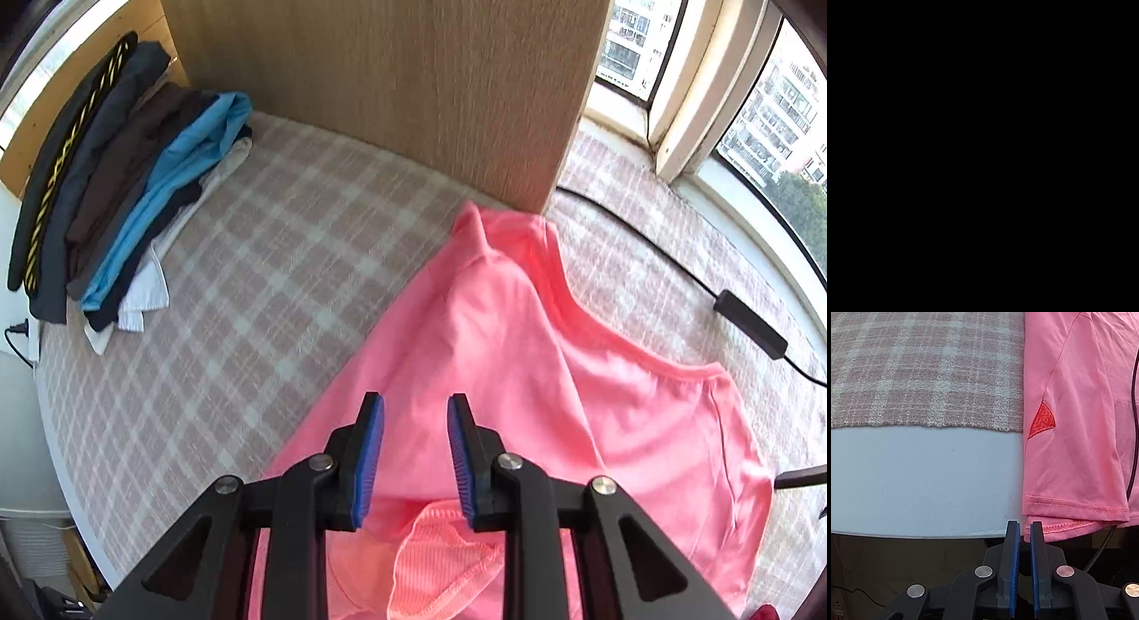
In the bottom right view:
What's the camera depth reading for the table at <868, 477>, in centimeters?
Answer: 14
Is point <893, 461> nearer the camera than point <1128, 320>, or is it the reverse?
Answer: point <893, 461>
how far away is the pink T-shirt at <1102, 387> from the camera in this shot
I need it in centimeters.
Answer: 19
What depth does the camera see the checked cloth at <868, 333> at, in centimeters?
Answer: 17
Check whether the distance from the camera to point <971, 441> is below 20 cm. True or false?
Answer: true
Let me know the depth of point <1015, 505>. I need it in centimeters.
Answer: 16
